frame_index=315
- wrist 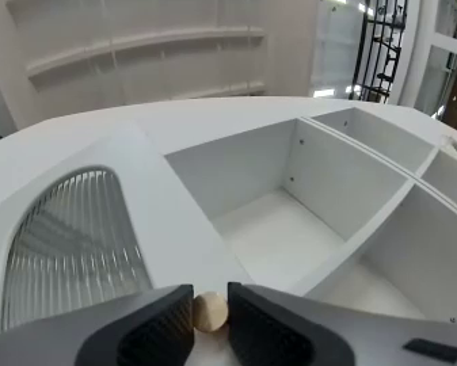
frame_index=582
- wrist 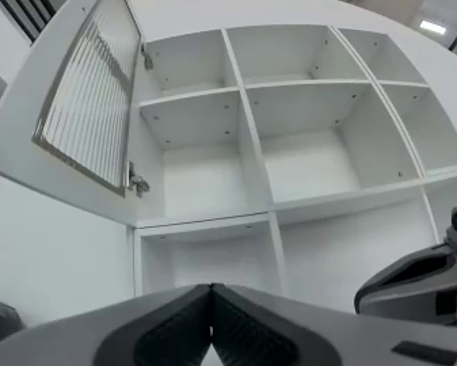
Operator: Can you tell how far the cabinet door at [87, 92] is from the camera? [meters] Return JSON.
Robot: {"result_m": 0.26}
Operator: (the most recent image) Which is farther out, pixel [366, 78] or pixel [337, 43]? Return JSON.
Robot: {"result": "pixel [337, 43]"}
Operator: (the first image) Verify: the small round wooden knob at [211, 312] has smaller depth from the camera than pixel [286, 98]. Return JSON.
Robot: {"result": true}
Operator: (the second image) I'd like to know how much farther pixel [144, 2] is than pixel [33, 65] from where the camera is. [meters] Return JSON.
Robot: {"result_m": 1.08}
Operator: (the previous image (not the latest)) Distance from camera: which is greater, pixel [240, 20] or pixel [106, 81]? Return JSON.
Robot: {"result": "pixel [240, 20]"}
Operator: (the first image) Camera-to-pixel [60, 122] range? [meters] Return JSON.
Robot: {"result_m": 1.29}
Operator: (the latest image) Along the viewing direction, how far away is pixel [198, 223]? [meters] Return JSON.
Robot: {"result_m": 0.38}
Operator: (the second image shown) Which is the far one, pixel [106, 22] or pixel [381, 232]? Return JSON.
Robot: {"result": "pixel [381, 232]"}
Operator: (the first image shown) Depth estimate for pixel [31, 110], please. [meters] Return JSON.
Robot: {"result_m": 2.39}
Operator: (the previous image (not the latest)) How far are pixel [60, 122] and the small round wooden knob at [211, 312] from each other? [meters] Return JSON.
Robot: {"result_m": 1.86}
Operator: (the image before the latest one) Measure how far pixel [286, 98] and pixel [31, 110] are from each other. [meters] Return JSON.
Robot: {"result_m": 3.80}
